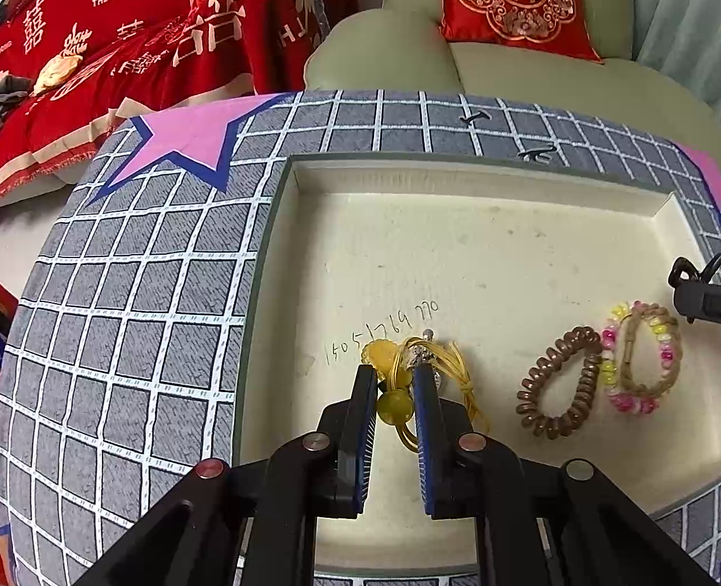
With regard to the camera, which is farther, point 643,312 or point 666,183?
point 666,183

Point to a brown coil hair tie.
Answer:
(559, 388)

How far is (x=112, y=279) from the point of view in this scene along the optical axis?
0.20 metres

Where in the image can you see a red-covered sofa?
[139,30]

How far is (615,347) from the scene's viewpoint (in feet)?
0.52

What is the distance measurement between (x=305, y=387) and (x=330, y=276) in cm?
6.3

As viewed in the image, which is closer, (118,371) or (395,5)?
(118,371)

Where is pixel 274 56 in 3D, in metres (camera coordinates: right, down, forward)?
(-0.183, -0.462, 0.558)

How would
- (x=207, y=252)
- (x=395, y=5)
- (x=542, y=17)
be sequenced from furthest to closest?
1. (x=395, y=5)
2. (x=542, y=17)
3. (x=207, y=252)

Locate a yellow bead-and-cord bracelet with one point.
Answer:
(392, 399)

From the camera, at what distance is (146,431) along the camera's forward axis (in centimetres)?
15.7

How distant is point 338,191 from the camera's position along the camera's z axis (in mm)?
221

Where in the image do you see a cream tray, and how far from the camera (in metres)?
(494, 250), 0.197 metres

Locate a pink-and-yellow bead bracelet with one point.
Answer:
(640, 357)

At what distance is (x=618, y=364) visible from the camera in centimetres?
15.3

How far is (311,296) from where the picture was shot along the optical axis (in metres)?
0.19

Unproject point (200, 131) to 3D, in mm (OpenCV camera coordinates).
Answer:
(-155, -150, 279)

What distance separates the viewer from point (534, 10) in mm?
518

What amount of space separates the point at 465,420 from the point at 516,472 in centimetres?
2.6

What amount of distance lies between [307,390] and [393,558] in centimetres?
9.2

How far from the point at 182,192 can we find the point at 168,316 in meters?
0.10

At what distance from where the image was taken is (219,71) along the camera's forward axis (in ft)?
1.87
